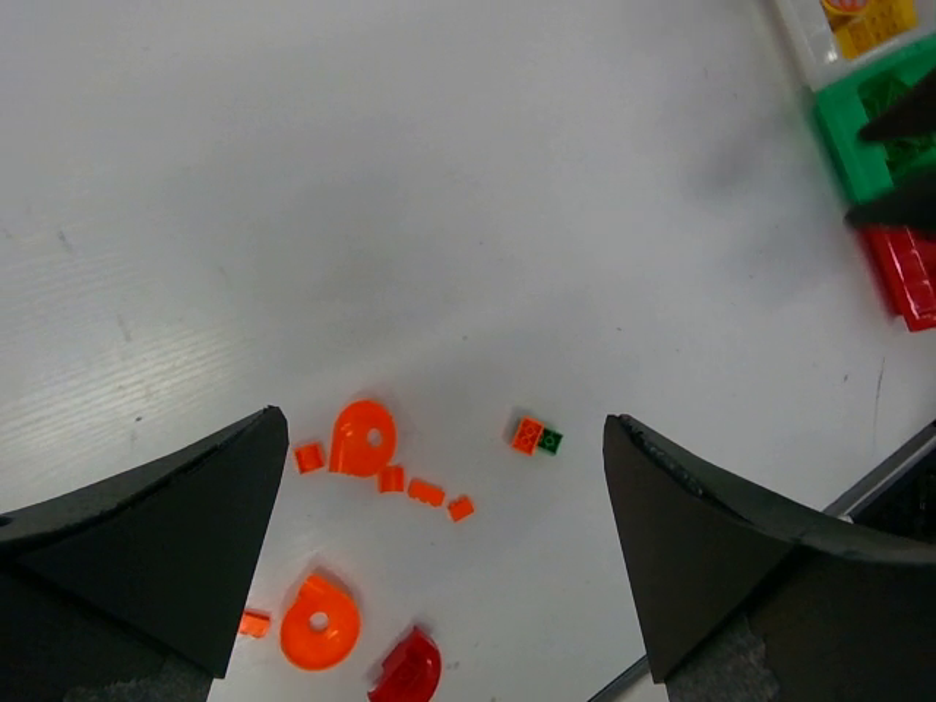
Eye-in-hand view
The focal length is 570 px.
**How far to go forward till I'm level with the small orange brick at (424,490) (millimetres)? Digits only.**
92

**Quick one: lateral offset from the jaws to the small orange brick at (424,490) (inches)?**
left 0.9

